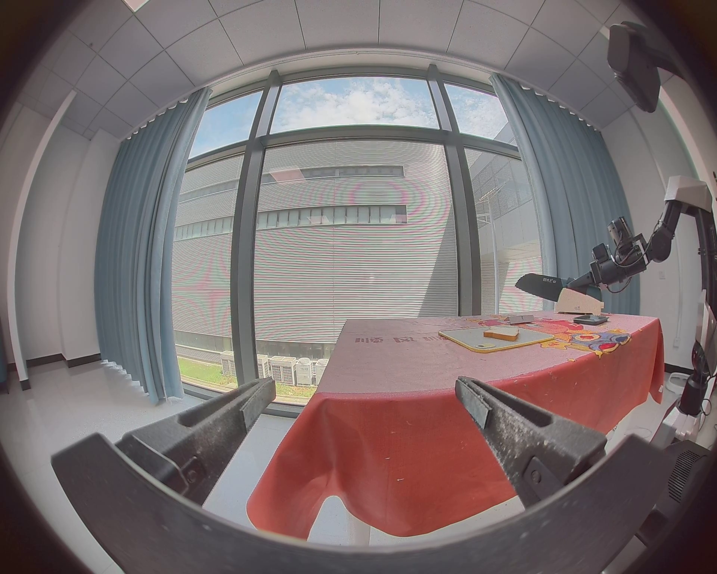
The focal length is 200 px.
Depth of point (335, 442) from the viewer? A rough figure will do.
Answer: 0.19 m.
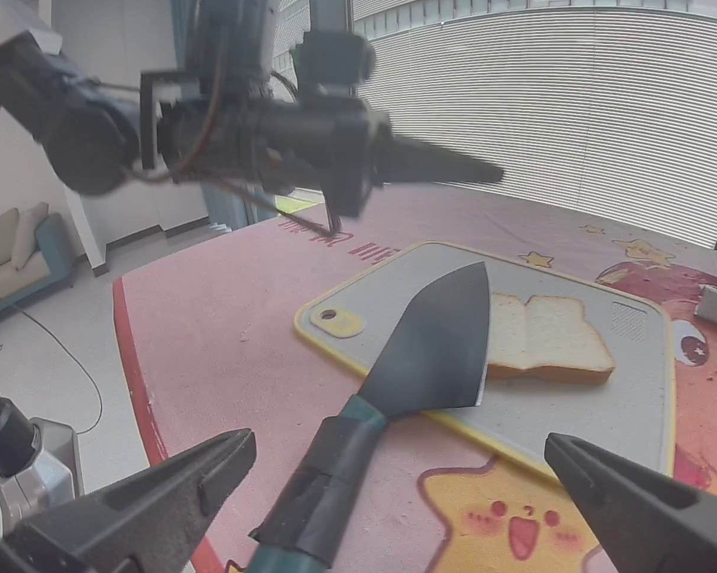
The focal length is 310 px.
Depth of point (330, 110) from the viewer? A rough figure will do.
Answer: 0.15 m.
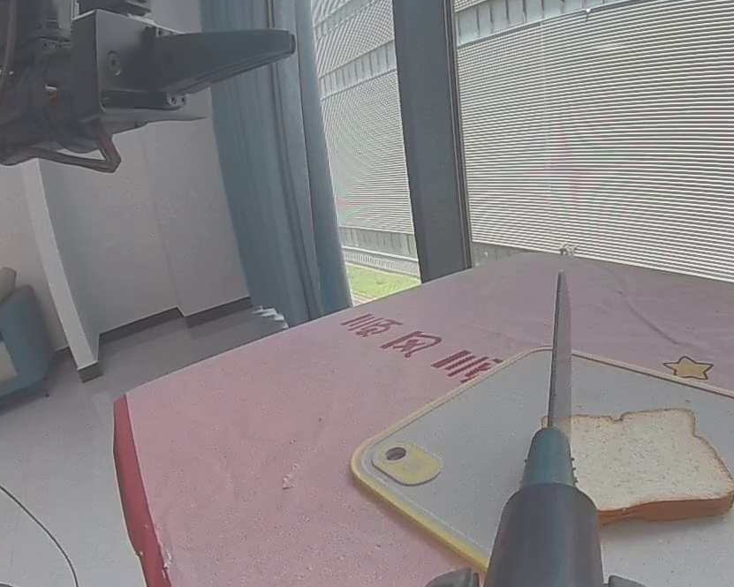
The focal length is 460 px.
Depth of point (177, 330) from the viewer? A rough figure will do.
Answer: 3.39 m.
